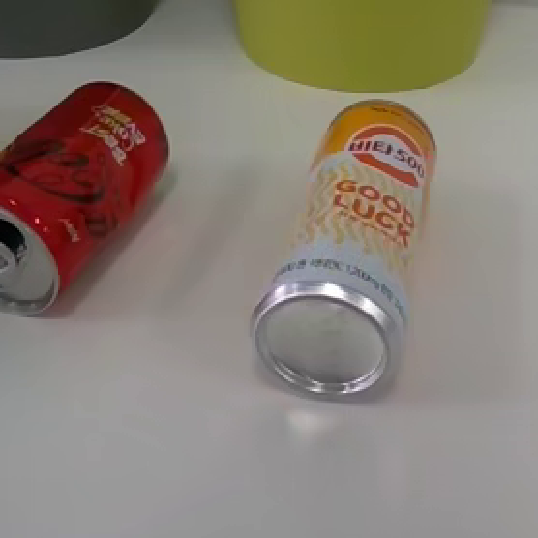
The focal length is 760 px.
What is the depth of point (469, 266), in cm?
33.4
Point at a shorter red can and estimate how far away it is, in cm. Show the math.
Pixel: (51, 190)
Endpoints: (6, 147), (105, 247)
Apparent size = √((105 - 6)² + (247 - 147)²) = 141 px
Real size ≈ 5.3 cm
Distance from the camera = focal length × real size / apparent size = 760 × 5.3 / 141 = 28.6 cm
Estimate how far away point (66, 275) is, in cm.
28.4
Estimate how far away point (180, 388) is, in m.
0.275
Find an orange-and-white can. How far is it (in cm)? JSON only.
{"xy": [355, 242], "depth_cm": 25.6}
